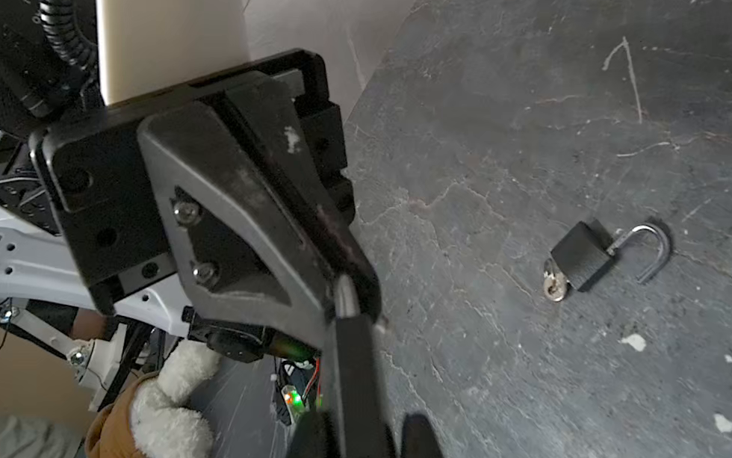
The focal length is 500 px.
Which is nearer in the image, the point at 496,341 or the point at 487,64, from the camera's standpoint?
the point at 496,341

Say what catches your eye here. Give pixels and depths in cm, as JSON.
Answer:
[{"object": "black padlock", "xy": [583, 262], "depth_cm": 31.3}]

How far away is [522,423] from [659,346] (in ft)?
0.32

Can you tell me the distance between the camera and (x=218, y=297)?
0.521 ft

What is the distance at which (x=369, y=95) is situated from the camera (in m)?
0.66

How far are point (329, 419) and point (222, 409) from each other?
68.0 cm

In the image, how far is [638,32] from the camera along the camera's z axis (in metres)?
0.34

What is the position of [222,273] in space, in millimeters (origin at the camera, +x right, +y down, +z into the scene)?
(-44, 12, 158)

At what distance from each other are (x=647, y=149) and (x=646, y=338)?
0.11 metres

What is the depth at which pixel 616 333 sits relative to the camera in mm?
298

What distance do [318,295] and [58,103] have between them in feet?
0.51

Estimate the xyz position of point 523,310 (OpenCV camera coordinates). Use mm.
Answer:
(108, 50, 356)

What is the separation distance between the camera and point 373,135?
0.61m

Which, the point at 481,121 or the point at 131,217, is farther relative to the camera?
the point at 481,121

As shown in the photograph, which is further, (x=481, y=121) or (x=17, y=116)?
(x=481, y=121)

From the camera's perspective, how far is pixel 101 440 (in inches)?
30.09

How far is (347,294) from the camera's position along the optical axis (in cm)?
11.4

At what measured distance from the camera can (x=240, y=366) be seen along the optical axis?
0.71m
